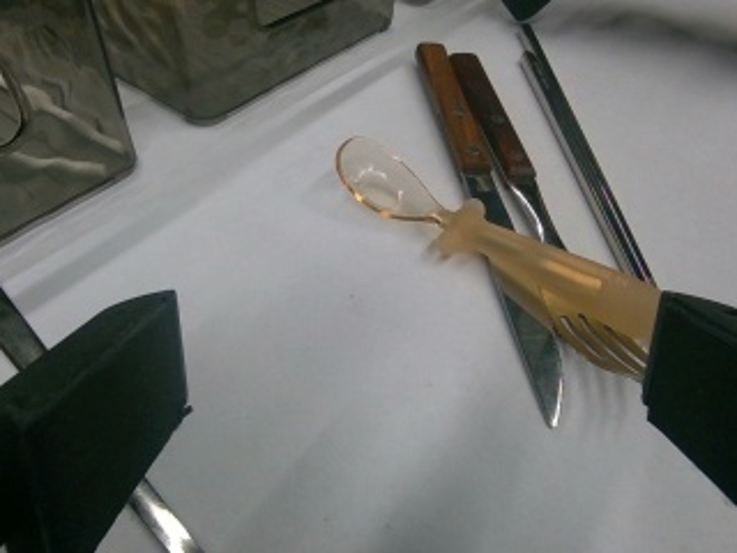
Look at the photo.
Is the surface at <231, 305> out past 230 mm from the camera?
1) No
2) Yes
1)
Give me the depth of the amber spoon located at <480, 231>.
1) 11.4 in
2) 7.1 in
2)
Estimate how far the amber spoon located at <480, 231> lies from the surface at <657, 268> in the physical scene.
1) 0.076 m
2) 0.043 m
1)
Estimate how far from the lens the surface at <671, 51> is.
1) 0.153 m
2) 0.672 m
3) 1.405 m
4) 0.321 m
4)
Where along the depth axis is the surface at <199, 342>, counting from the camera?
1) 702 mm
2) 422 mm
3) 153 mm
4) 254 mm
3)
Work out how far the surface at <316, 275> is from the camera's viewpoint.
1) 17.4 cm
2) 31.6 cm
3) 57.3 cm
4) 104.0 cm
1)
